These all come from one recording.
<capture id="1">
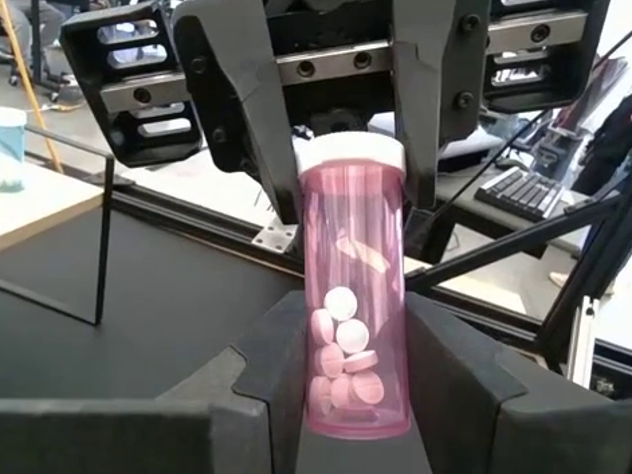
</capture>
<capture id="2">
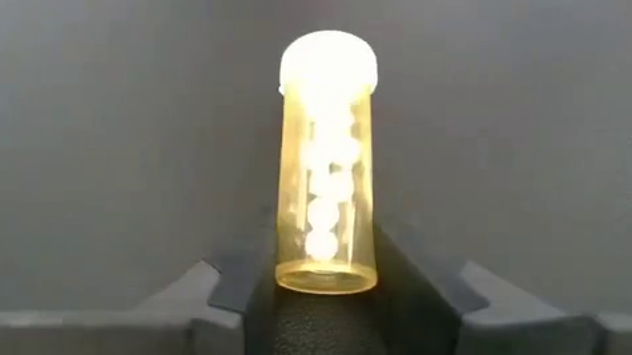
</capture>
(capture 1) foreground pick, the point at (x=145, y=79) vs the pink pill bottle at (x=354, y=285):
The pink pill bottle at (x=354, y=285)
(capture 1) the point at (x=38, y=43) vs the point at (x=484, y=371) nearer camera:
The point at (x=484, y=371)
